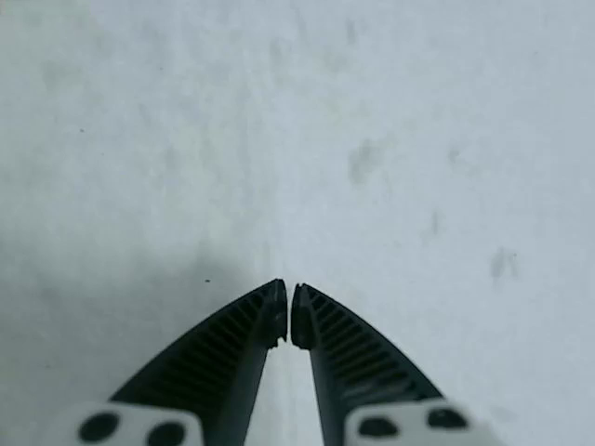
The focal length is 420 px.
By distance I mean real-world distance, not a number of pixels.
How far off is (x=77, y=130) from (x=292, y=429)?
138 mm

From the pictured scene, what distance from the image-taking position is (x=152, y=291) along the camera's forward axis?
5.93 inches

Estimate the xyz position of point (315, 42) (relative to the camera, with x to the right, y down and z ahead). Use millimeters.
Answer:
(3, -81, 189)

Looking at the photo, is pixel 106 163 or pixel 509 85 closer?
pixel 106 163

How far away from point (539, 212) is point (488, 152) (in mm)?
44

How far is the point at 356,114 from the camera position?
19.3 cm

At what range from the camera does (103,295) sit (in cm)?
14.5

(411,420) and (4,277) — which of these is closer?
(411,420)

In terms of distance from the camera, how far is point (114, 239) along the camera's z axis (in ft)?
0.488

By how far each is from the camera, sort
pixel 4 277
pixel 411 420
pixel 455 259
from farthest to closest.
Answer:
pixel 455 259 > pixel 4 277 > pixel 411 420

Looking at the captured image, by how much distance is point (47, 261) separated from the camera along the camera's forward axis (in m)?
0.141

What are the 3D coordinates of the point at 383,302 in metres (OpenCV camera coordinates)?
(0.034, 0.035, 0.186)

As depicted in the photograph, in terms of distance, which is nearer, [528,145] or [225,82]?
[225,82]

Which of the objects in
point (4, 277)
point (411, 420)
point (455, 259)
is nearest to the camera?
point (411, 420)

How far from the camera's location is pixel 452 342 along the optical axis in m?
0.197

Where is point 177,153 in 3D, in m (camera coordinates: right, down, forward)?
(-0.050, -0.027, 0.160)

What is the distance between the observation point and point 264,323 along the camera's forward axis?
114 mm

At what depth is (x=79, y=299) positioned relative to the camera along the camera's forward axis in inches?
5.61

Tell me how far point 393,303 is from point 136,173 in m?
0.120

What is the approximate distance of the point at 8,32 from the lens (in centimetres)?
14.6

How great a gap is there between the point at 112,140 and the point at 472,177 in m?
0.166

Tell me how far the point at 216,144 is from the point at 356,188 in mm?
64

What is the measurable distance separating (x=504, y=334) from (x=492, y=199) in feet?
0.223
